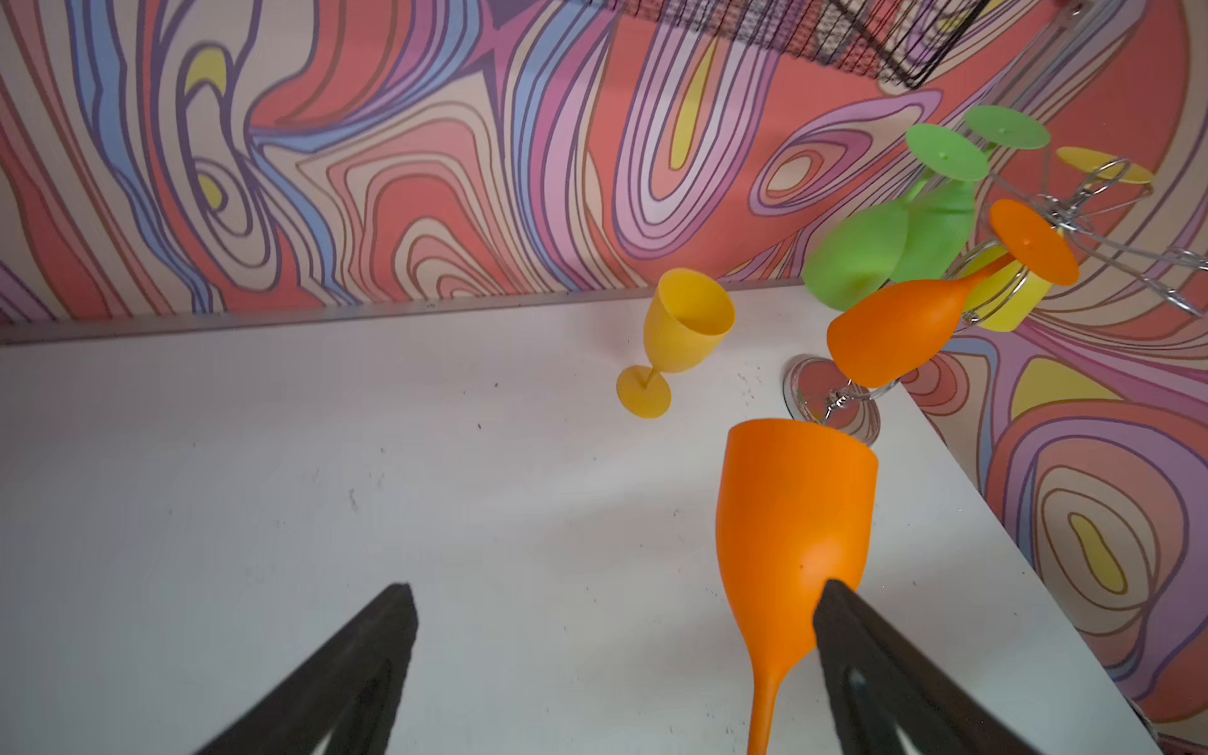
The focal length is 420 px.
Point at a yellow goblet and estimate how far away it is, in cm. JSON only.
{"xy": [689, 297], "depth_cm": 45.9}
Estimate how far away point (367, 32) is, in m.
0.34
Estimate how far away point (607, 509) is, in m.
0.46
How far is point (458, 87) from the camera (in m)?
0.39
